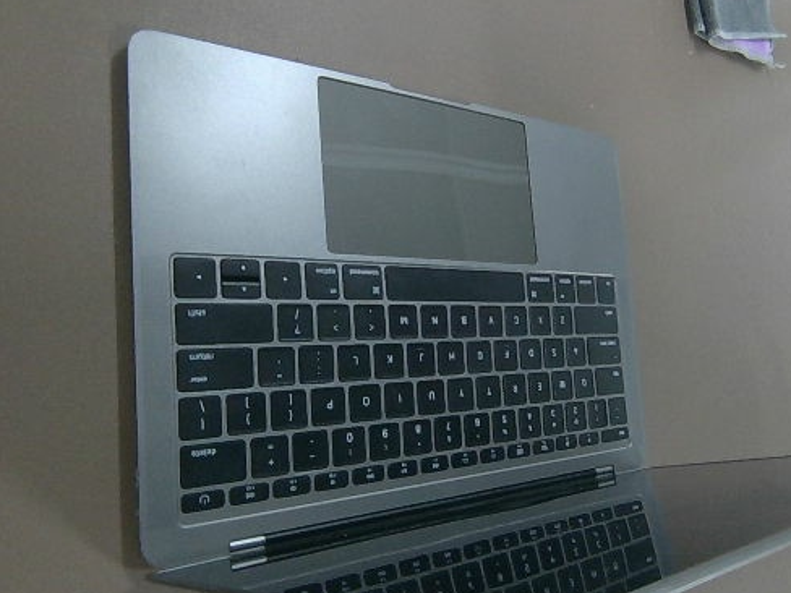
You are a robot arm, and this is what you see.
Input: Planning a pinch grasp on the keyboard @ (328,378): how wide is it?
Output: 10.4 cm
